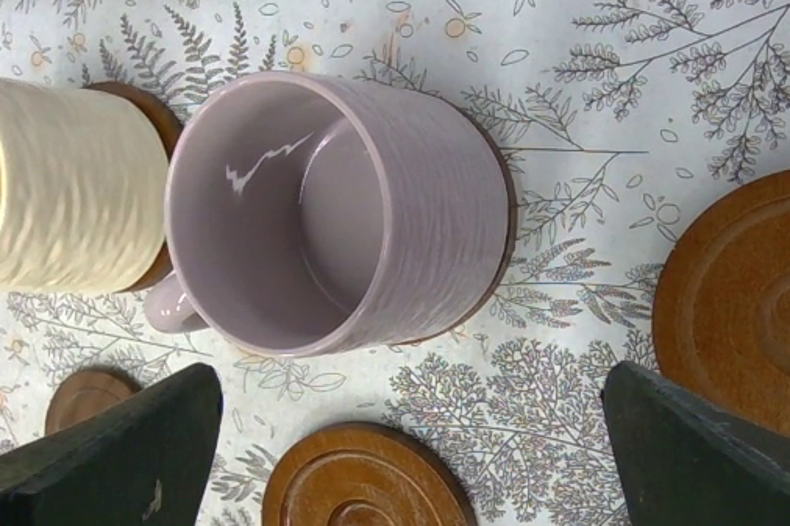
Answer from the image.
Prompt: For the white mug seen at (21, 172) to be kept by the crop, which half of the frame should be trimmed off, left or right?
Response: right

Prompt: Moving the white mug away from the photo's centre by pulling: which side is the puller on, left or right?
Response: left

